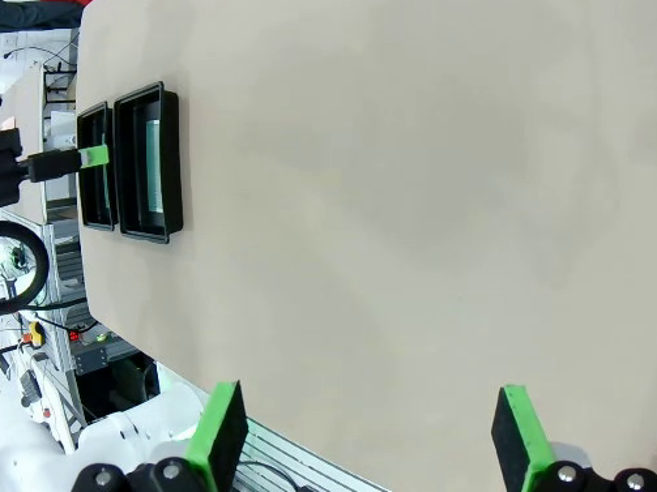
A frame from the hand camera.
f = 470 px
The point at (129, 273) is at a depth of 676 mm.
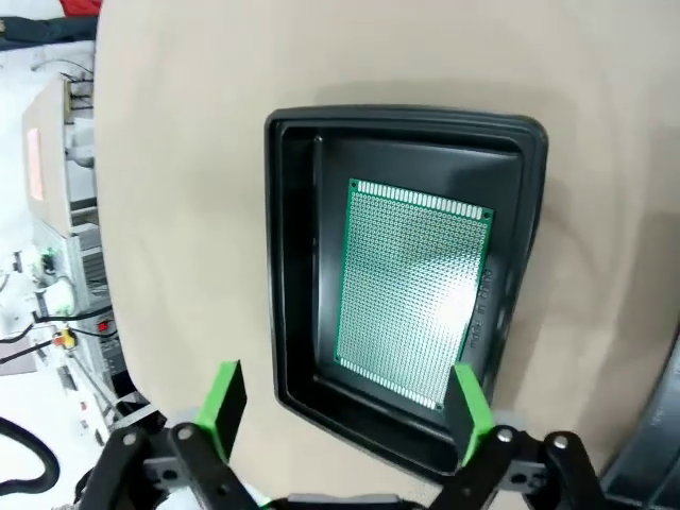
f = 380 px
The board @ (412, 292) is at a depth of 199 mm.
